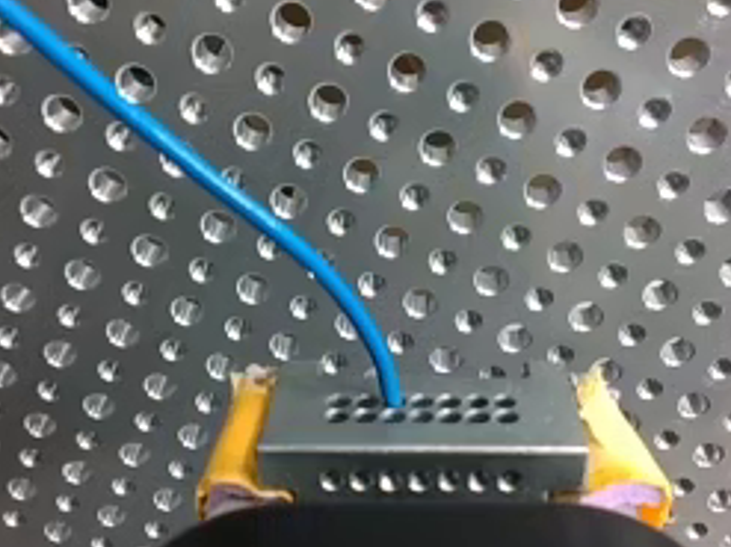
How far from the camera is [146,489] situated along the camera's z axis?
28.0 cm

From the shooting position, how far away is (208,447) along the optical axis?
27.0 centimetres

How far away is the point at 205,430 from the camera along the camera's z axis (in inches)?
10.60

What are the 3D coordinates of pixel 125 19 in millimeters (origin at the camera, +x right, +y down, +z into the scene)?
(-54, -57, 204)

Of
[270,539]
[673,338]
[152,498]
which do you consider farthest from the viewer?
[152,498]

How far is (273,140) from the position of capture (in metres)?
0.217

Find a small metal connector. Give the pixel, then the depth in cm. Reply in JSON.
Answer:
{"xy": [424, 444], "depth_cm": 10.9}

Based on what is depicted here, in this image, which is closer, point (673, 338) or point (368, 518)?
point (368, 518)

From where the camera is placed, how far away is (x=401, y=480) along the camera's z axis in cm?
11.1

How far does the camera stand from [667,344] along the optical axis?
0.246m

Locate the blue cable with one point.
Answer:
(173, 152)

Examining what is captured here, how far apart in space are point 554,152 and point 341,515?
0.149m

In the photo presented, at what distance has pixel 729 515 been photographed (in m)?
0.274

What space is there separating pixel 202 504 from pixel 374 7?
4.88 inches

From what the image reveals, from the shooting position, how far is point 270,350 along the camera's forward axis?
0.820 feet

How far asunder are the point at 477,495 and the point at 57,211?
0.518ft

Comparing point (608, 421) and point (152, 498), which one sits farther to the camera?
point (152, 498)

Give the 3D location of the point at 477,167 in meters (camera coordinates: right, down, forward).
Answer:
(0.028, -0.026, 0.218)

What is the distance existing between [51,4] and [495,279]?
0.414 feet
